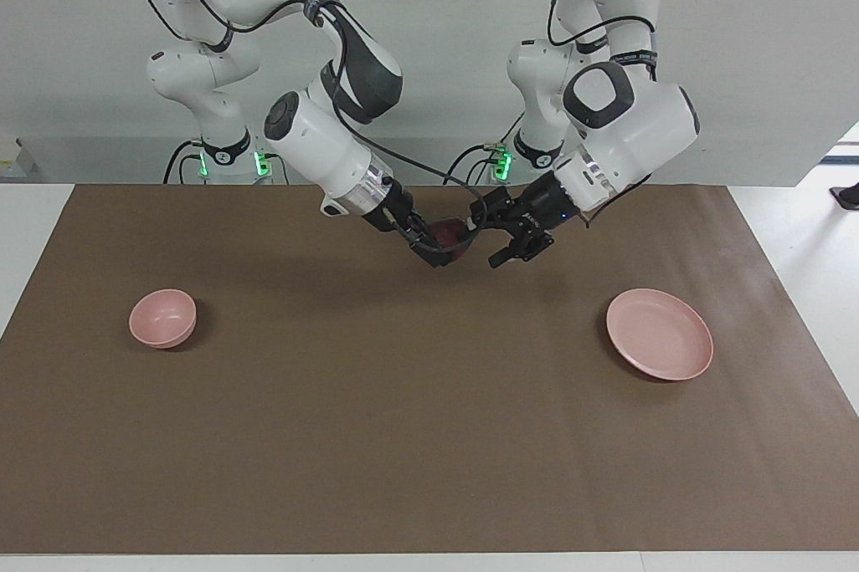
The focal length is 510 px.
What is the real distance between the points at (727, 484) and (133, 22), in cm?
186.0
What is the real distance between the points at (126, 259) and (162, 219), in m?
0.127
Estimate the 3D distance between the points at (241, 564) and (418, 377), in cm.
41.3
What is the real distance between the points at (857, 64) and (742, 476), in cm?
169.4
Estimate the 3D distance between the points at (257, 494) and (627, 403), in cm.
65.9
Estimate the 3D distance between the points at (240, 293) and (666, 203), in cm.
99.8
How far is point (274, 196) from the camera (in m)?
1.216
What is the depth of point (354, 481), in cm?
83.8
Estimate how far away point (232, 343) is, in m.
0.983
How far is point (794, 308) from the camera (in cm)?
105.1
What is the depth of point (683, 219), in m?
1.184
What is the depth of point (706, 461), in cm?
86.2
